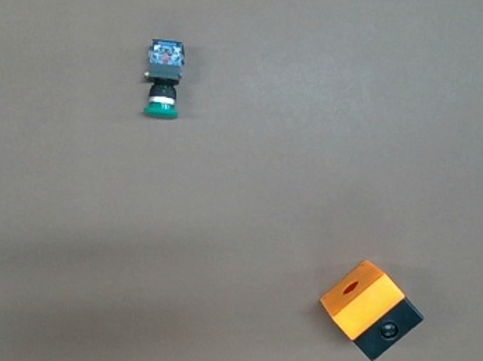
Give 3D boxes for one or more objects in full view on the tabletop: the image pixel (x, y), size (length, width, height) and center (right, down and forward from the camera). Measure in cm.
- orange and black block: [367, 305], [7.3, 7.2, 7.7], [13.7, 13.7, 59.7] cm

